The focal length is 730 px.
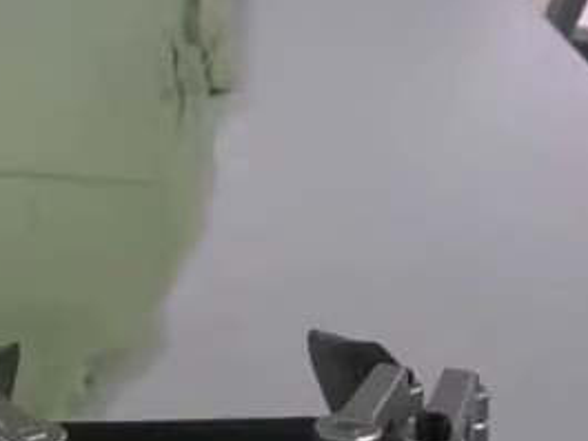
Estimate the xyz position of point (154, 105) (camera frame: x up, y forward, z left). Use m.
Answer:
(0.062, 0.390, 0.076)

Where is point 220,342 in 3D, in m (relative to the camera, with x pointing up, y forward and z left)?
(-0.046, 0.278, 0.028)

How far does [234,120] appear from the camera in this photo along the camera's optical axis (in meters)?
0.39

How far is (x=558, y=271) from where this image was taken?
0.35 m

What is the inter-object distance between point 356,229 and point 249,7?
0.23 meters

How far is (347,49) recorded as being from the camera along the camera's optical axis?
480 mm

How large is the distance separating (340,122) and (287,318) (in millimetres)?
152

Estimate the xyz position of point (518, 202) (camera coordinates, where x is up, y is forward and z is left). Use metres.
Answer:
(0.009, 0.382, -0.105)

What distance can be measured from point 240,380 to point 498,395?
9.4cm

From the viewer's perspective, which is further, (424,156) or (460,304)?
(424,156)

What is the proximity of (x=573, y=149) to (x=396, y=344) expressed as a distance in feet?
0.63

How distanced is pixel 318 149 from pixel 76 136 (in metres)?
0.12

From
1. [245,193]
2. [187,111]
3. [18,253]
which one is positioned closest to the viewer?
[18,253]

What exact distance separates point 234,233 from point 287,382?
80 mm

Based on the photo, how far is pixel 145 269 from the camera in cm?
29.7

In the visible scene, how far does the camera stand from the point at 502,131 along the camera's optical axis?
43.2 cm

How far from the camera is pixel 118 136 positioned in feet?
1.19

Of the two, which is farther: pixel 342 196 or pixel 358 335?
pixel 342 196

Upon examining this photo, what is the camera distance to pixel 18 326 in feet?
0.85

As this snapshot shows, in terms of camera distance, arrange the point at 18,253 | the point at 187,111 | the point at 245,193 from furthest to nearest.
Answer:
1. the point at 187,111
2. the point at 245,193
3. the point at 18,253

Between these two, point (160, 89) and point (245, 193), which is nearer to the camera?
point (245, 193)

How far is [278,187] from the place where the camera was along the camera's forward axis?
1.171 ft

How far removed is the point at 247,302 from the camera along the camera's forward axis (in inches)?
11.62
